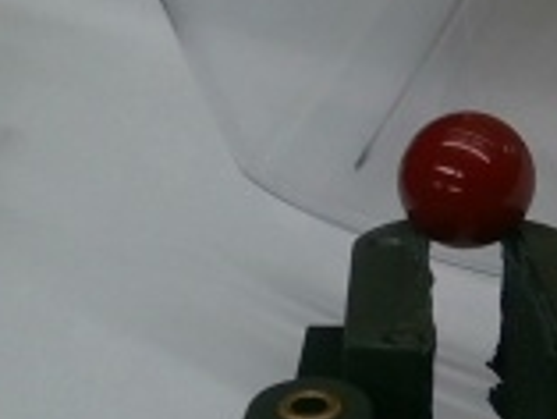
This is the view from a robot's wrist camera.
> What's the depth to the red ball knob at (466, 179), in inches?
3.7 in
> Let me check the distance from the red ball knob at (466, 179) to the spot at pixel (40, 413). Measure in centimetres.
11.6 cm
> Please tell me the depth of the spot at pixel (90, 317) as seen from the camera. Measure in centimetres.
18.4 cm
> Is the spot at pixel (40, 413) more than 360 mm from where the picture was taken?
no
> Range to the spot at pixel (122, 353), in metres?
0.174 m
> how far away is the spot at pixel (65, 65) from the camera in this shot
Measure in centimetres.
25.7 cm
